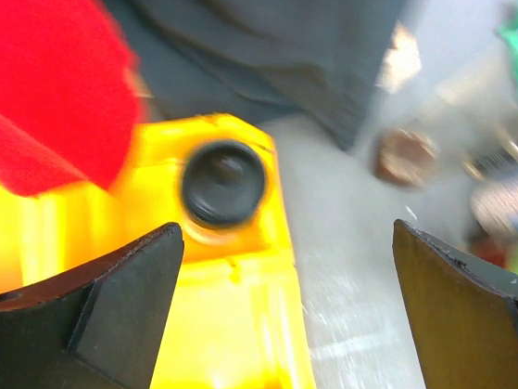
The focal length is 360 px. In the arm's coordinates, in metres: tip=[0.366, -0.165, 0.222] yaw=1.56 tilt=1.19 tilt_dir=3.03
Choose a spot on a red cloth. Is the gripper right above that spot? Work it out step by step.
Red cloth: at (61, 108)
Spot straight below the gripper: (246, 260)
Gap right in the image: about -0.078 m
Gap up in the image: about 0.027 m
Image right, in the arm's axes = (cos(yaw), sin(yaw)) = (cos(1.56), sin(1.56)) = (0.011, 1.000)
Image up, in the arm's axes = (-sin(yaw), cos(yaw)) = (-1.000, 0.011)
Move = gap right * image right + gap up * image up = -0.078 * (0.011, 1.000) + 0.027 * (-1.000, 0.011) = (-0.028, -0.078) m
Target = tip + move = (0.366, -0.165) + (-0.028, -0.078) = (0.338, -0.243) m
Length of the move = sqrt((-0.028)^2 + (-0.078)^2) = 0.083 m
Lined up (within 0.02 m)? 0.083 >= 0.02, so no
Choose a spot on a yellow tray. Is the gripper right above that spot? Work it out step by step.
Yellow tray: at (234, 349)
Spot straight below the gripper: (246, 260)
Gap right in the image: about 0.002 m
Gap up in the image: about -0.069 m
Image right, in the arm's axes = (cos(yaw), sin(yaw)) = (cos(1.56), sin(1.56)) = (0.011, 1.000)
Image up, in the arm's axes = (-sin(yaw), cos(yaw)) = (-1.000, 0.011)
Move = gap right * image right + gap up * image up = 0.002 * (0.011, 1.000) + (-0.069) * (-1.000, 0.011) = (0.069, 0.001) m
Target = tip + move = (0.366, -0.165) + (0.069, 0.001) = (0.435, -0.164) m
Length of the move = sqrt(0.069^2 + 0.001^2) = 0.069 m
Lined up (within 0.02 m)? 0.069 >= 0.02, so no
